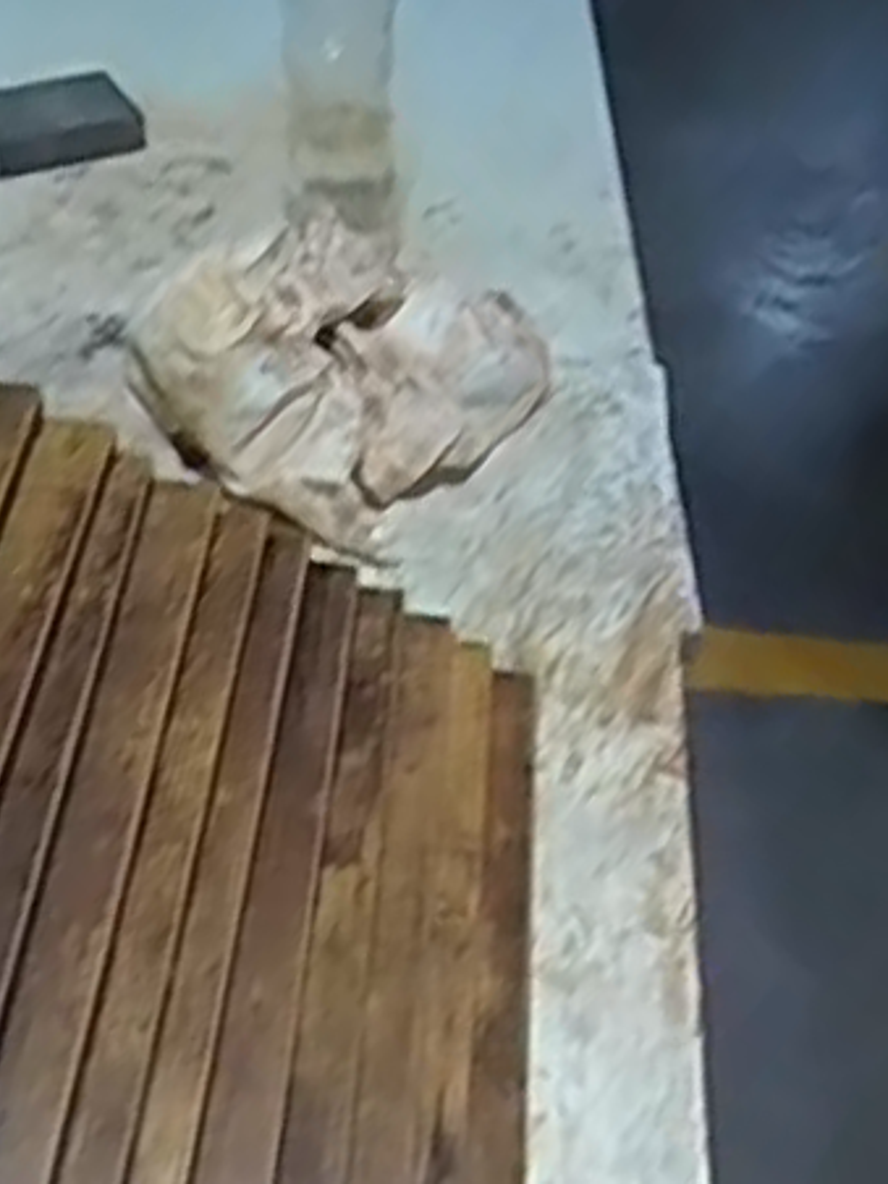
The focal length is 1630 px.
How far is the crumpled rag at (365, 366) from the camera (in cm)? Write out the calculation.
Edge pixels: (162, 283), (483, 462)
True size ≈ 17.1 cm
Size in pixels = √((483 − 162)² + (462 − 283)²) = 368 px
Depth = focal length × true size / size in pixels = 1630 × 17.1 / 368 = 75.7 cm
